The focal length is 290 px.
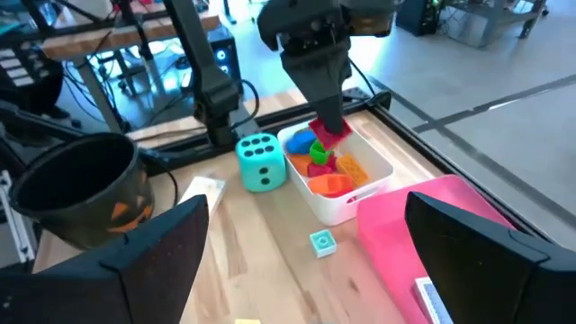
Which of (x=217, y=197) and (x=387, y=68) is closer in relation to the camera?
(x=217, y=197)

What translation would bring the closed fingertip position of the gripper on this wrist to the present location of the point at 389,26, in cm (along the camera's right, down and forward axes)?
(9.2, -15.1, 18.1)

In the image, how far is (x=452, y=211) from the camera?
8.7 cm

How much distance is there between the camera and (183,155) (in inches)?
24.28

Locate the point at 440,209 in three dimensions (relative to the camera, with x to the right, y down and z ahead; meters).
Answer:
(0.047, 0.015, 0.089)

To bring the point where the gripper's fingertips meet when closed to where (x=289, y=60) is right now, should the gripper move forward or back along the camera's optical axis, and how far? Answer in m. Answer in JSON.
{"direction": "forward", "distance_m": 0.145}

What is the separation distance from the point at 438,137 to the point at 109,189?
2.065m

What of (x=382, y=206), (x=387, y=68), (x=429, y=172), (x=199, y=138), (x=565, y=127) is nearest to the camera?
(x=382, y=206)

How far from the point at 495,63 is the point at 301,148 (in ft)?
9.983

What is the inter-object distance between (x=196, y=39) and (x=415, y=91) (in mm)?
2364

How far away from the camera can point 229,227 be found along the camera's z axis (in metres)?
0.502

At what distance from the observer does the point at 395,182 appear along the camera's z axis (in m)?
0.555

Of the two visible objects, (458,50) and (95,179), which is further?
(458,50)

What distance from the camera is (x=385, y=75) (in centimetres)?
273.2

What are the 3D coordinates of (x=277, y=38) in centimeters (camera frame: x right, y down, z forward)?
(-0.7, -9.8, 23.6)

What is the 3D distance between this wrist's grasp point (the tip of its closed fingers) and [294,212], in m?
0.414

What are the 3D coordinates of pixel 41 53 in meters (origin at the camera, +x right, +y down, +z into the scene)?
(-1.125, -0.485, 1.332)

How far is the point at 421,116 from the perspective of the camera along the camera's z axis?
2.205 meters

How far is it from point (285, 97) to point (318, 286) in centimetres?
52.3

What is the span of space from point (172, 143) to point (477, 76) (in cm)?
282.5

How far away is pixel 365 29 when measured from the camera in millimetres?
294

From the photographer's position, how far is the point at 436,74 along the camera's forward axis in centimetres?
268.5

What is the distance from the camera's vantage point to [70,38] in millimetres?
1308

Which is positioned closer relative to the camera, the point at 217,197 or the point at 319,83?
the point at 319,83

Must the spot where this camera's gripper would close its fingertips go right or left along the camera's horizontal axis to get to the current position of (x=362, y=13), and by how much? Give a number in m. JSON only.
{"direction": "right", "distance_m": 0.060}

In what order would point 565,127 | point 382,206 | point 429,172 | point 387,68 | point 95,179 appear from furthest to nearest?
1. point 387,68
2. point 565,127
3. point 429,172
4. point 95,179
5. point 382,206

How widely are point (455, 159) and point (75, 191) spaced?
194.3 centimetres
